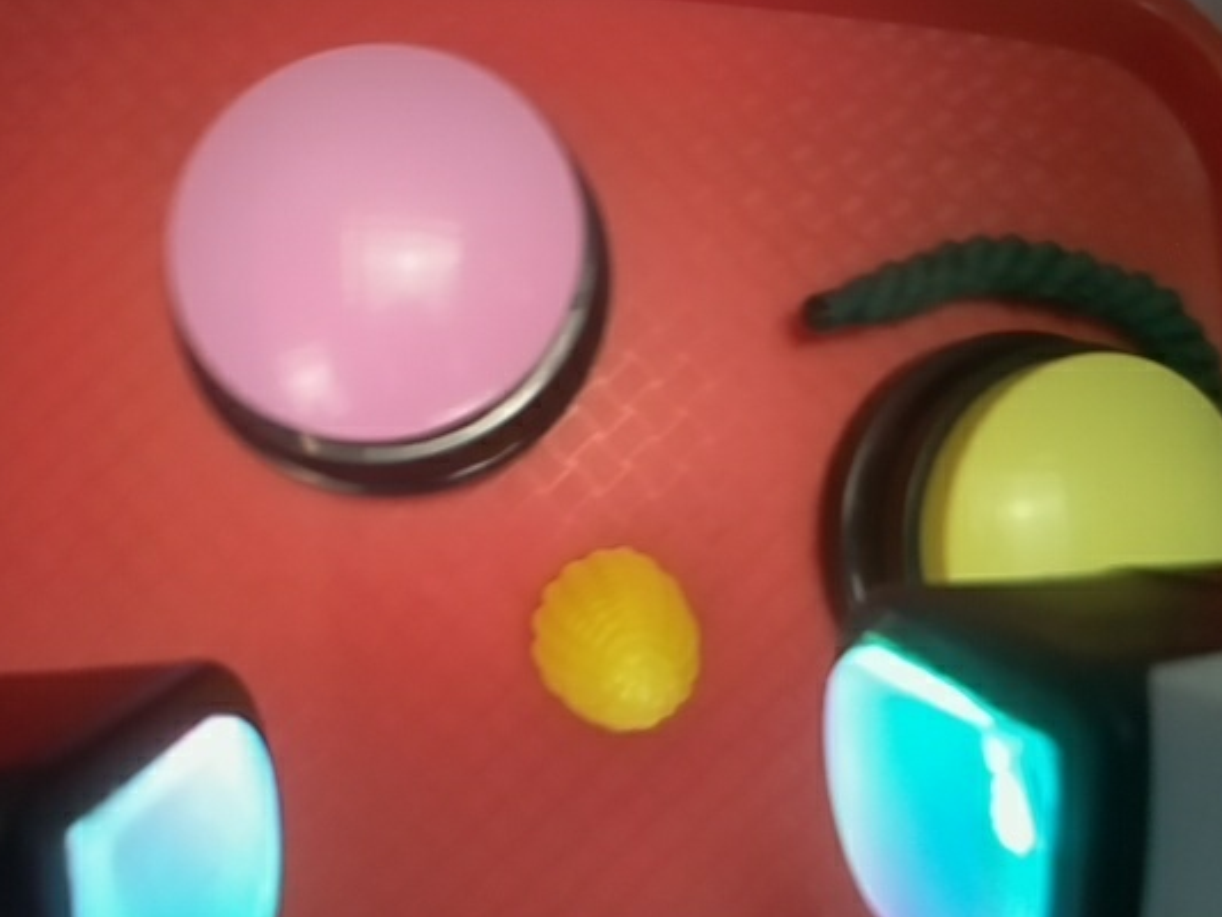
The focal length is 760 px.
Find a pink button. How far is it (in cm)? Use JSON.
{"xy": [379, 221], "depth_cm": 12.4}
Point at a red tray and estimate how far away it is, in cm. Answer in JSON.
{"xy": [796, 92], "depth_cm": 16.8}
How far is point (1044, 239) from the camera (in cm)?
16.9
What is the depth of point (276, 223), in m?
0.124
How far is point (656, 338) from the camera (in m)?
0.162
